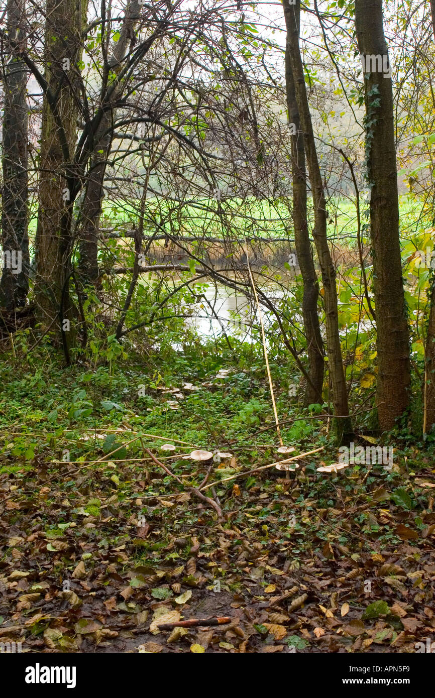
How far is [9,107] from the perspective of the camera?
677 cm

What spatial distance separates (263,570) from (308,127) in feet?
9.73

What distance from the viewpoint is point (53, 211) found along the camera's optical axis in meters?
6.65

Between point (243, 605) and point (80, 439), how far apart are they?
7.53 ft

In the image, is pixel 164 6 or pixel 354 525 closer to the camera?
pixel 354 525

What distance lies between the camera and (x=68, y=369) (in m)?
6.71

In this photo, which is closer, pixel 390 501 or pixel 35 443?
pixel 390 501

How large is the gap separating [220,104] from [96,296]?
8.34 ft

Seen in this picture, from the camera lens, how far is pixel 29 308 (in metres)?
7.62

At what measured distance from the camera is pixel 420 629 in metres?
2.55

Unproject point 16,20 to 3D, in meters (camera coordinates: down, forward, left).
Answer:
(-3.10, 5.50, 1.89)

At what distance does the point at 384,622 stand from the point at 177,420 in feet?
9.76

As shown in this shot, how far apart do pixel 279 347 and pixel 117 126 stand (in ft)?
9.98

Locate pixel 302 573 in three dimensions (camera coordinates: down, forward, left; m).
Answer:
(1.18, 3.05, -0.45)

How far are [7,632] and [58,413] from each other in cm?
289

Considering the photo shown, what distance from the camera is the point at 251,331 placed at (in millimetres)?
7070

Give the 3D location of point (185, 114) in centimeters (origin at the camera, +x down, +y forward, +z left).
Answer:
(-250, 621, 35)

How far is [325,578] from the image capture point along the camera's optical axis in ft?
9.80

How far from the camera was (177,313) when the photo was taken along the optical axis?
7523 mm

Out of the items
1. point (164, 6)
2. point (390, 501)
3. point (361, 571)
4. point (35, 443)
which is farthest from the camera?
point (164, 6)

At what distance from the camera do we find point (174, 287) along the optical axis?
723 cm

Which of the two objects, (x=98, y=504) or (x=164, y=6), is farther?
(x=164, y=6)

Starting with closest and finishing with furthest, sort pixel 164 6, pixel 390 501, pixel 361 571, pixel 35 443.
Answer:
pixel 361 571 < pixel 390 501 < pixel 35 443 < pixel 164 6
